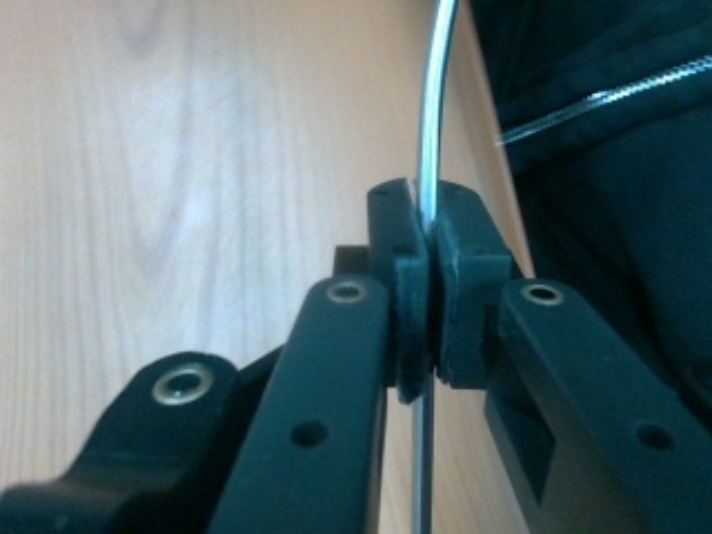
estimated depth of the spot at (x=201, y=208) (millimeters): 200
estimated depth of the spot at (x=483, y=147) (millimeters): 193
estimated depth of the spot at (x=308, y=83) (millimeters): 209
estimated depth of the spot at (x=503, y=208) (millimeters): 184
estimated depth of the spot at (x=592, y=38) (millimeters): 187
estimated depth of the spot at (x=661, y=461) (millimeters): 49
